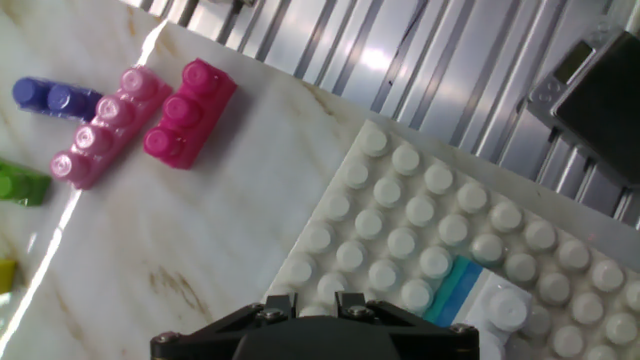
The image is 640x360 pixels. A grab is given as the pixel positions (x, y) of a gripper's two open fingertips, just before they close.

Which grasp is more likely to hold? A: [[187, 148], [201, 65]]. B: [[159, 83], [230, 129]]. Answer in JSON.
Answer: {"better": "B", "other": "finger_hits_object"}

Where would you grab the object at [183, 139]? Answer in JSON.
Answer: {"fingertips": [[154, 99], [221, 139]]}

